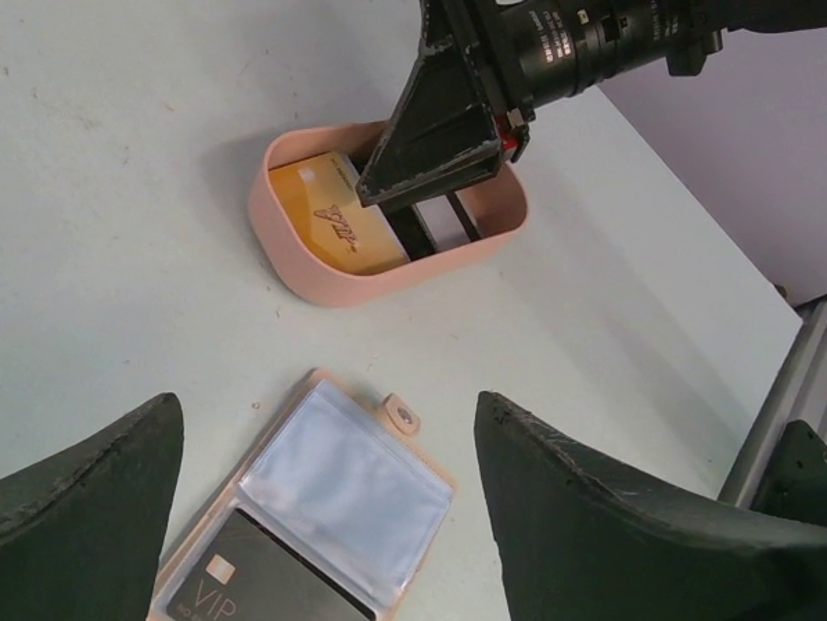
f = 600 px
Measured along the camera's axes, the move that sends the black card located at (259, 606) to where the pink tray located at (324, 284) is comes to 3 cm right, 14 cm up and 6 cm forward.
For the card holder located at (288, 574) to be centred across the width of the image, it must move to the right.
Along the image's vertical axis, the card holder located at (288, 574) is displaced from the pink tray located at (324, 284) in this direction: down.
